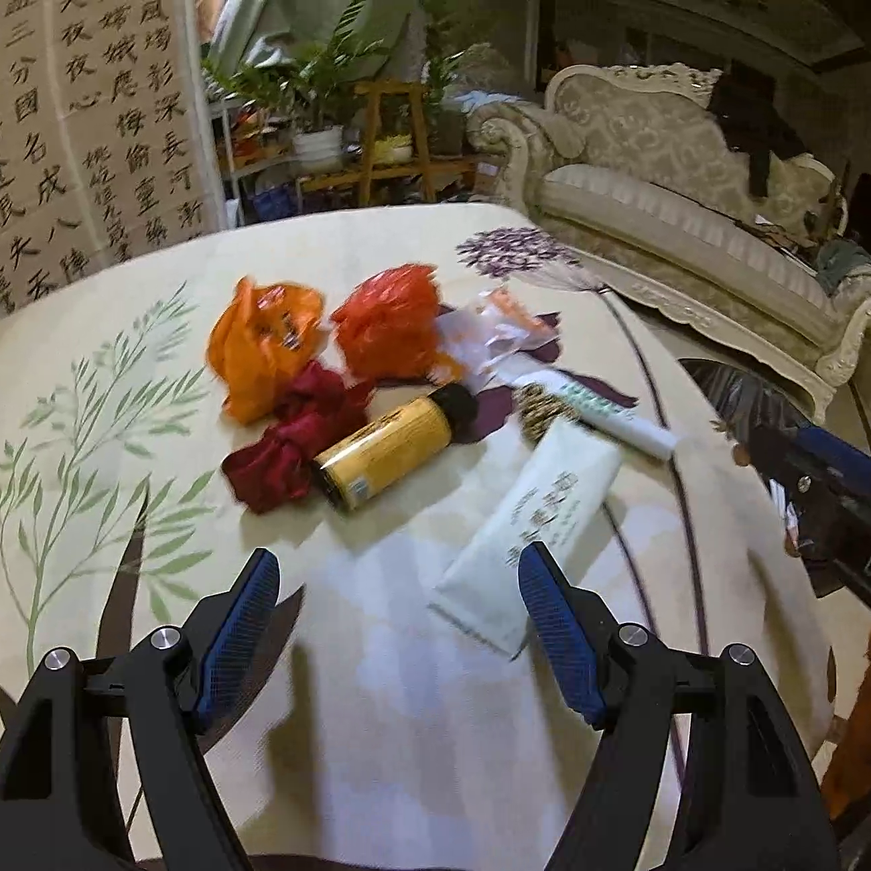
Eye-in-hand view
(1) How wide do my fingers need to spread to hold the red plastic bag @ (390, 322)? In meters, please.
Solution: 0.048m
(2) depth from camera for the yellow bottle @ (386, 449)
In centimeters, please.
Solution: 14.9cm
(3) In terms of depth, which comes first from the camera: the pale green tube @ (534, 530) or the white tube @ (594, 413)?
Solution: The pale green tube
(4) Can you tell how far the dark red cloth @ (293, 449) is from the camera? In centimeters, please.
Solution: 15.1cm
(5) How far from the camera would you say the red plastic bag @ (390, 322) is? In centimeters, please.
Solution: 17.8cm
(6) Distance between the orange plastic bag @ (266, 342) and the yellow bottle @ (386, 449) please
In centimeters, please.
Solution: 7.8cm
